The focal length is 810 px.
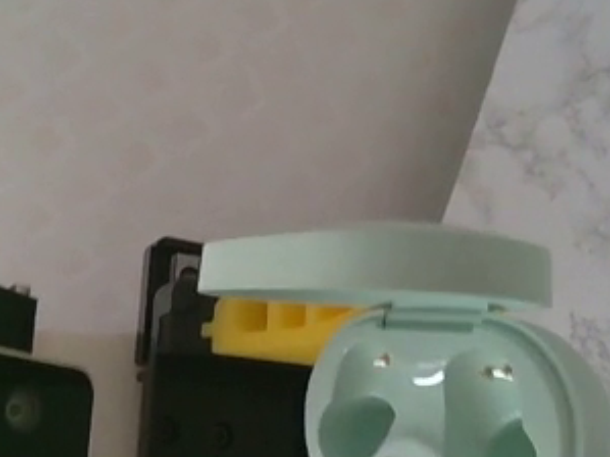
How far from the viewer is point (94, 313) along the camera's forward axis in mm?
703

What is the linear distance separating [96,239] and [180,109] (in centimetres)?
13.1

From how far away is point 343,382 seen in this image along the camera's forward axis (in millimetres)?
148

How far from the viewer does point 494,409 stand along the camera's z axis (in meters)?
0.127

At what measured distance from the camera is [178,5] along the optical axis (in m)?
0.656

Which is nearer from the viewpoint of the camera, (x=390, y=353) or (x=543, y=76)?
(x=390, y=353)

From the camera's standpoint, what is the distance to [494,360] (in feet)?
0.414

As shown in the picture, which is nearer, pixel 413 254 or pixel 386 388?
pixel 413 254

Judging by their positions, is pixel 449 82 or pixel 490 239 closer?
pixel 490 239

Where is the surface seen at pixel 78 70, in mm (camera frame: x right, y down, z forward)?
(-178, -123, 642)

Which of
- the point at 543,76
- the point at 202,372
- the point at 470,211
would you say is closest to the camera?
the point at 202,372

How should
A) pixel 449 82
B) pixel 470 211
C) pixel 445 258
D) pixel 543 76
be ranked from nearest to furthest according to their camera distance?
pixel 445 258, pixel 543 76, pixel 470 211, pixel 449 82

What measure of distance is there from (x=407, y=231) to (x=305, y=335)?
6.8cm

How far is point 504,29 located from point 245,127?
0.828 ft

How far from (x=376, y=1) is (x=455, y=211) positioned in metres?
0.189

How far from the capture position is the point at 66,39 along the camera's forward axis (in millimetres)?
633

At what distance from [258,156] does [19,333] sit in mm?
543

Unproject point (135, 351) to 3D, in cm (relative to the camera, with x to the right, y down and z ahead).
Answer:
(-4.5, 3.3, 20.8)

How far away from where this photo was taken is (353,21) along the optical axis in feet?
2.329

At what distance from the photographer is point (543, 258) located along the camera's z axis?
4.23 inches

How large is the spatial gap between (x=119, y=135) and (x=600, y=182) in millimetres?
369

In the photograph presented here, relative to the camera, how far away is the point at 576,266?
545 millimetres

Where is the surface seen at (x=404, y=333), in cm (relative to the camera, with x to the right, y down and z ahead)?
(1.7, 1.8, 13.9)
